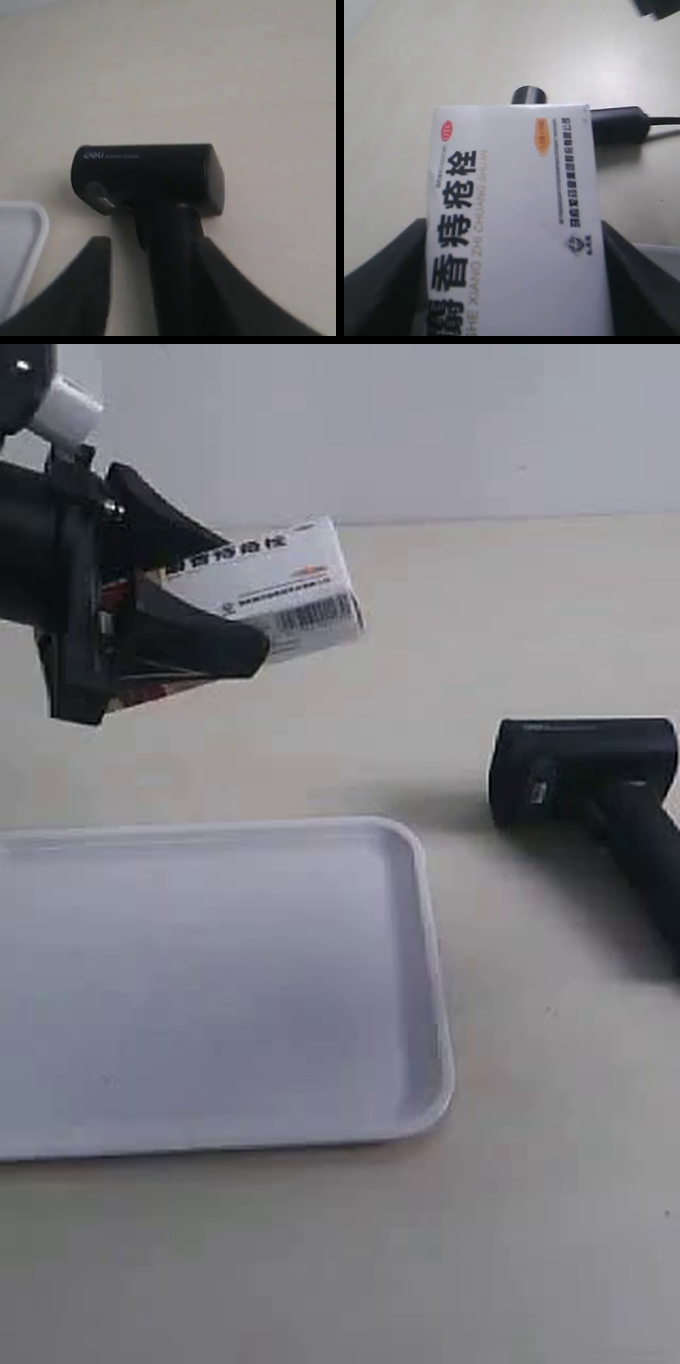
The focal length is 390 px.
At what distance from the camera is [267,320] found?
0.250 feet

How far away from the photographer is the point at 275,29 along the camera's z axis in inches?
15.83

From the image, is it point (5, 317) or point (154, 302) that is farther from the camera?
point (5, 317)

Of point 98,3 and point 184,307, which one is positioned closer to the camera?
point 184,307

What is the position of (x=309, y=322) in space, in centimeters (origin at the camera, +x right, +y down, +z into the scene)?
(8.3, 9.1, 24.0)

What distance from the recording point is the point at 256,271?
0.265m

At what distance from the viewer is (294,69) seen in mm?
361

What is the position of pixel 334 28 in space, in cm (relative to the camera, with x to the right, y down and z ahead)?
(15.5, -13.1, 37.6)

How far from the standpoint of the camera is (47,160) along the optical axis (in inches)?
15.82

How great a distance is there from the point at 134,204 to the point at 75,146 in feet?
0.524

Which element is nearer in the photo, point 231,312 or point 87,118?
point 231,312

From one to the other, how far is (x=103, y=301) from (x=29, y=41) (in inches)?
21.71

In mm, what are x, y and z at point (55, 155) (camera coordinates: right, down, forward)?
(-117, -13, 402)

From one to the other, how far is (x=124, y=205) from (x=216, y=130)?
0.383ft

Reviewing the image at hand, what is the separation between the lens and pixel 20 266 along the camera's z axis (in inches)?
13.13

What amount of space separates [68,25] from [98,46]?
3.77 inches

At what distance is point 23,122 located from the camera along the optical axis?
456 mm

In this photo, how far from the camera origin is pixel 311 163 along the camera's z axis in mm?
299

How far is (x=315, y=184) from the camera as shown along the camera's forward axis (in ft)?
0.944

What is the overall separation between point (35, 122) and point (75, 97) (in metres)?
0.055

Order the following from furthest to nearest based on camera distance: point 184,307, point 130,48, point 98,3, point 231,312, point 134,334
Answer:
point 98,3 → point 130,48 → point 134,334 → point 184,307 → point 231,312

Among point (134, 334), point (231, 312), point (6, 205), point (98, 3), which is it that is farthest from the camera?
point (98, 3)

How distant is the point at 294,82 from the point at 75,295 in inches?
12.43
